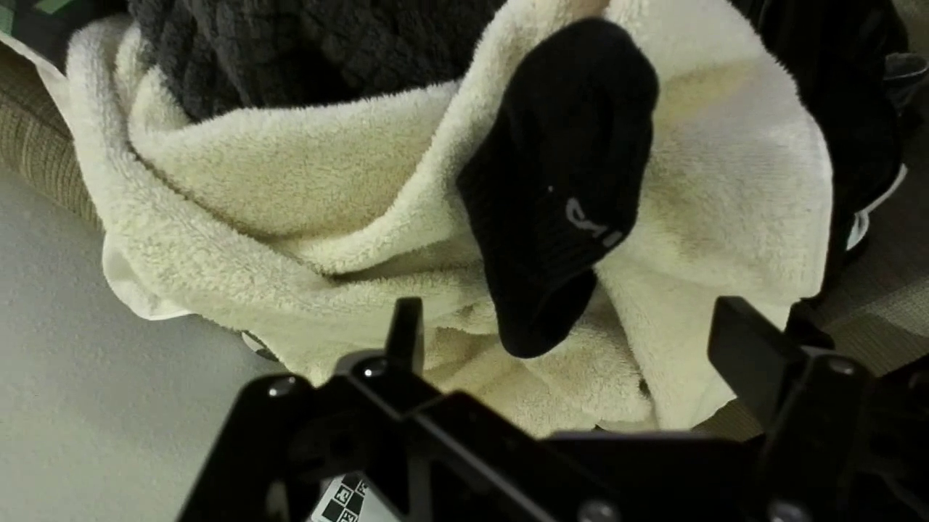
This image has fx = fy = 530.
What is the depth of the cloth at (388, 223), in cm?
24.0
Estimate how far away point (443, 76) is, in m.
0.262
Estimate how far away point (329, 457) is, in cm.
11.4
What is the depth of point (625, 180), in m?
0.194
